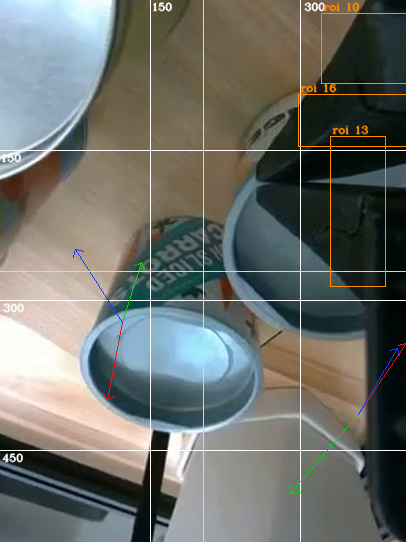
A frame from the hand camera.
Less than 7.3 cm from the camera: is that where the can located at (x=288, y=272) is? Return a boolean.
False
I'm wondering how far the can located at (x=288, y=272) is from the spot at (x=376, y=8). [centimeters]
11.2
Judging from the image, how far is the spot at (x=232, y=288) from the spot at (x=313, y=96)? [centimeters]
11.0
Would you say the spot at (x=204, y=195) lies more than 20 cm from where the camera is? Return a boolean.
True
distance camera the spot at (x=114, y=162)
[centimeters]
23.1
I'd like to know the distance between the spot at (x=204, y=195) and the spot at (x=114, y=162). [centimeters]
5.2
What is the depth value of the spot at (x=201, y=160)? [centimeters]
22.7
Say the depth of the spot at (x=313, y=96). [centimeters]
7.2
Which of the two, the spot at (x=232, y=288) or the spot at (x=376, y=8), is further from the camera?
spot at (x=232, y=288)
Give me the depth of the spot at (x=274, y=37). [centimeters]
18.9
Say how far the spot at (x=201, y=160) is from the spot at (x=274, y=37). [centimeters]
7.0
